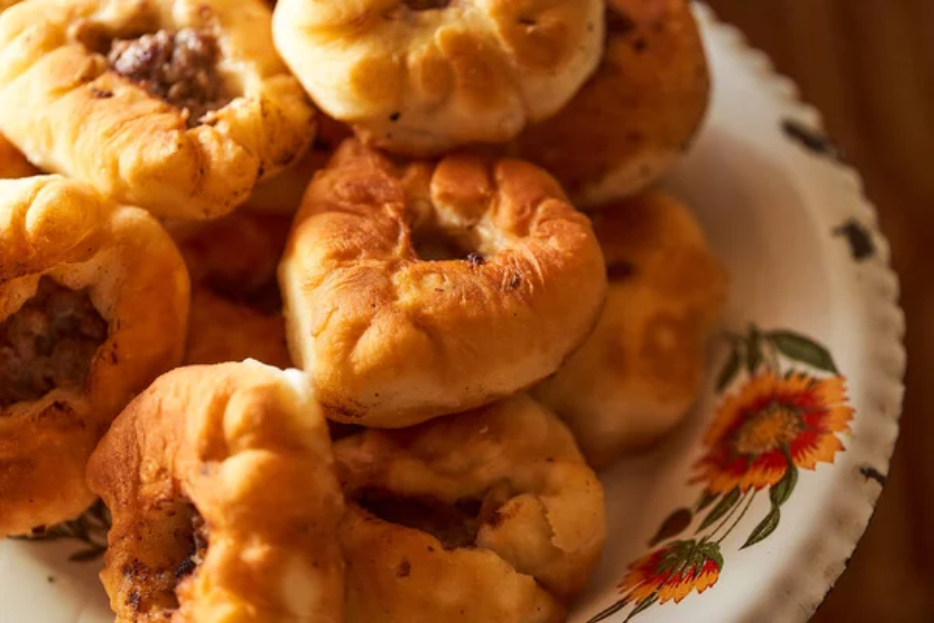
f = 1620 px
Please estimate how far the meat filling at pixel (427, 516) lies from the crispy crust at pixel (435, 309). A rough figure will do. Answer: roughly 57 mm
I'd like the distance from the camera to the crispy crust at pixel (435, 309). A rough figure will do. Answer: roughly 399 mm
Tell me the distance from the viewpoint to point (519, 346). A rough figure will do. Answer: roughly 403 mm
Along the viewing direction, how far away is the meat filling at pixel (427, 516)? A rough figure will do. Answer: roughly 418 mm
